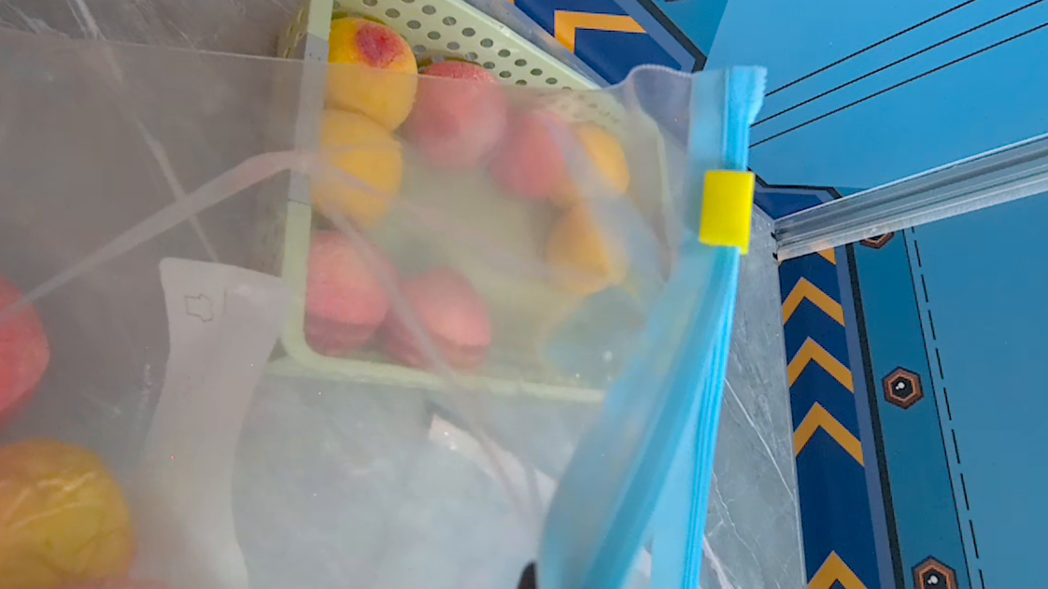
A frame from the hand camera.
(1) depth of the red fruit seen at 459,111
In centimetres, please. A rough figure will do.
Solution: 39 centimetres
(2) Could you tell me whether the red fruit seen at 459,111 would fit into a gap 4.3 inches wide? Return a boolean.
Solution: true
